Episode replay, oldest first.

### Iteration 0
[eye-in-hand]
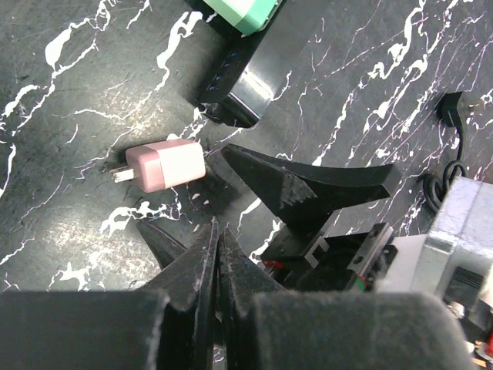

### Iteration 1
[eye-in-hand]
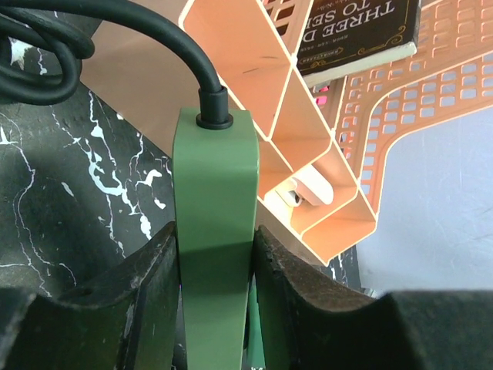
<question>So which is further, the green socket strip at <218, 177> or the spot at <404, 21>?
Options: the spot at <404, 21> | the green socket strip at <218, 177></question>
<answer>the spot at <404, 21></answer>
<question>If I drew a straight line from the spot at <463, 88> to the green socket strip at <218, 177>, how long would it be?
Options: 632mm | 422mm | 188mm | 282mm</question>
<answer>422mm</answer>
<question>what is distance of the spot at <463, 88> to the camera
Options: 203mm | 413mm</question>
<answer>413mm</answer>
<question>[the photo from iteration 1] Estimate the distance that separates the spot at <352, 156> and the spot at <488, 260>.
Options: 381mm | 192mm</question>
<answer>381mm</answer>
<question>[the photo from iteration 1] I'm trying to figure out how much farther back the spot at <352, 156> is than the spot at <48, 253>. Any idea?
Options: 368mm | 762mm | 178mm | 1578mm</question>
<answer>178mm</answer>
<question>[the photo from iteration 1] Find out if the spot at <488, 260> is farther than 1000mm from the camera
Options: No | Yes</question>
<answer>No</answer>
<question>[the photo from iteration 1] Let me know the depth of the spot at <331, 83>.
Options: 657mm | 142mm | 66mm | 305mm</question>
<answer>305mm</answer>
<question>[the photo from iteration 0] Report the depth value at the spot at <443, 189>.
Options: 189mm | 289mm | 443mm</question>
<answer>443mm</answer>
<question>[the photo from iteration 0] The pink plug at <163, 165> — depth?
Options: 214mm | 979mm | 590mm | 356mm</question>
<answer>214mm</answer>
